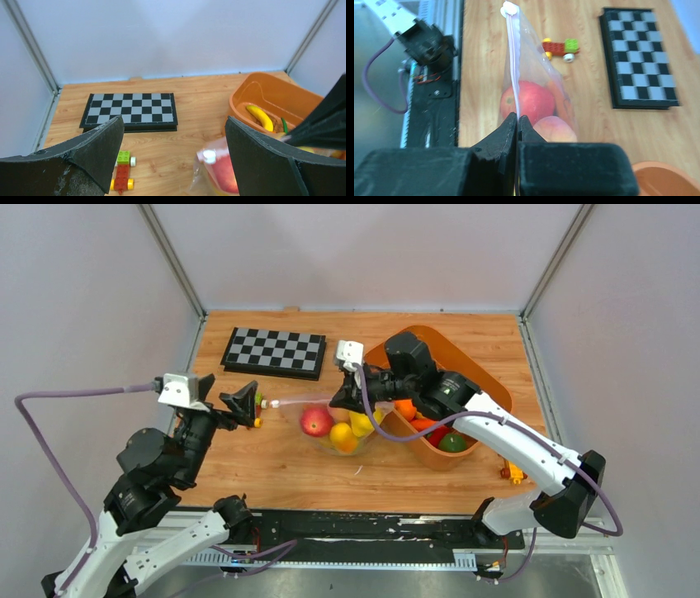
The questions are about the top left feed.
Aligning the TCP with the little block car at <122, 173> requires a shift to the left.
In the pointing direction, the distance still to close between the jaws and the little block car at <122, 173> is 0.060 meters.
